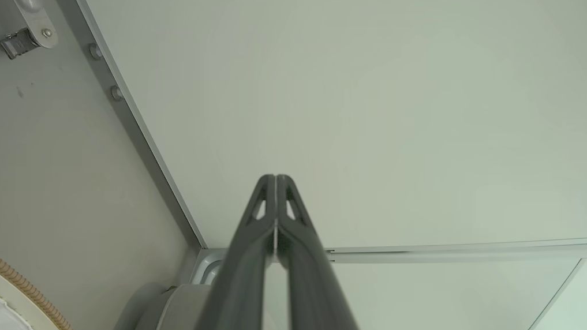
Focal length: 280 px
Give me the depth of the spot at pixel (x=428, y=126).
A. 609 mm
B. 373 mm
A
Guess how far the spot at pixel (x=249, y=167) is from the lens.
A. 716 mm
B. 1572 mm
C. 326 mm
A
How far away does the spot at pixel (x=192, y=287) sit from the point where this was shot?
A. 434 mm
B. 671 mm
B
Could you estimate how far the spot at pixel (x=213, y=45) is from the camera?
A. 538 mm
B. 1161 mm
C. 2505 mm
A
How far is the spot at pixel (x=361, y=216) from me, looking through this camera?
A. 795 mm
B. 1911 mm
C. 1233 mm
A
